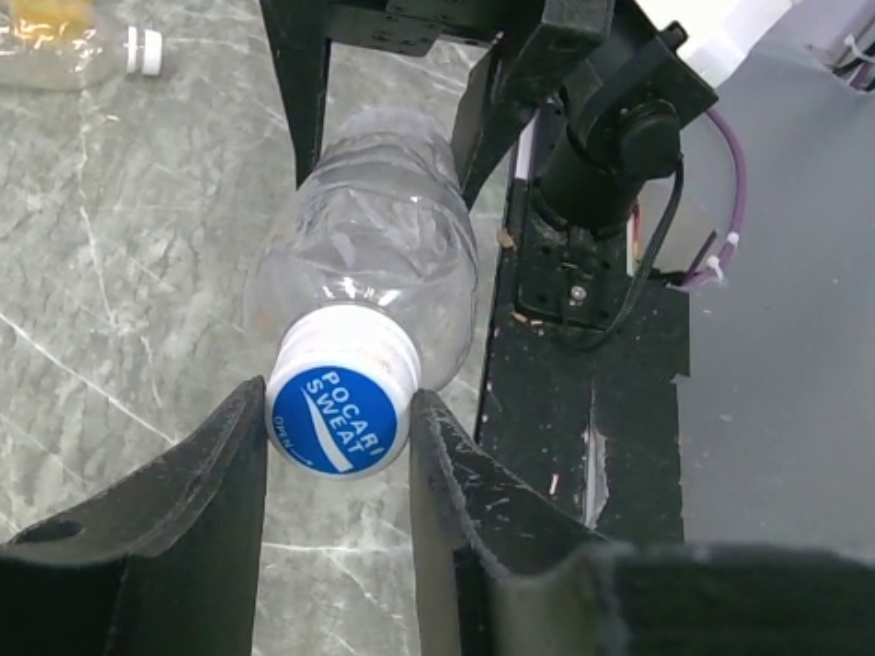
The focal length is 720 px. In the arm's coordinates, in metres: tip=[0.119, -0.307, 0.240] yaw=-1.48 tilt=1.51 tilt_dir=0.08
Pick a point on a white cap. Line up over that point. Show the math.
White cap: at (346, 377)
Spot straight below the gripper: (345, 404)
Gap right in the picture ≈ -0.001 m
Gap up in the picture ≈ -0.001 m
Picture right, in the arm's axes = (cos(yaw), sin(yaw)) = (cos(-1.48), sin(-1.48)) = (0.091, -0.996)
Picture up, in the arm's axes = (-sin(yaw), cos(yaw)) = (0.996, 0.091)
Move = gap right × picture right + gap up × picture up = -0.001 × (0.091, -0.996) + (-0.001) × (0.996, 0.091) = (-0.001, 0.001) m
Target = tip + move = (0.119, -0.307) + (-0.001, 0.001) = (0.118, -0.306) m
Length of the move = √((-0.001)² + 0.001²) = 0.001 m
Already lined up (within 0.02 m)? 0.001 < 0.02, so yes
